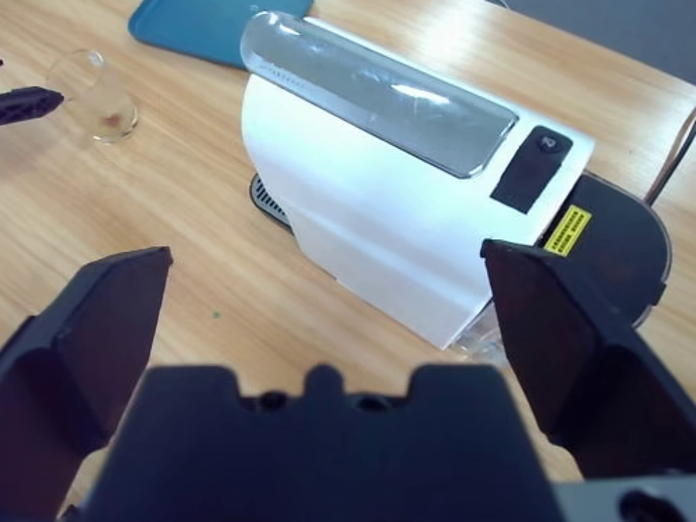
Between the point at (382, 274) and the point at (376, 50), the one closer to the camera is the point at (376, 50).
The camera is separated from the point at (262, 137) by twenty-six centimetres.
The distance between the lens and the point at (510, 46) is fifty-two centimetres.
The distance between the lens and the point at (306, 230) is thirty-five centimetres.
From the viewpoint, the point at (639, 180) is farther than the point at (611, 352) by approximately thirty-seven centimetres.
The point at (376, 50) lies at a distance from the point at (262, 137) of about nine centimetres.
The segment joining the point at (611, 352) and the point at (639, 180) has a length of forty-six centimetres.
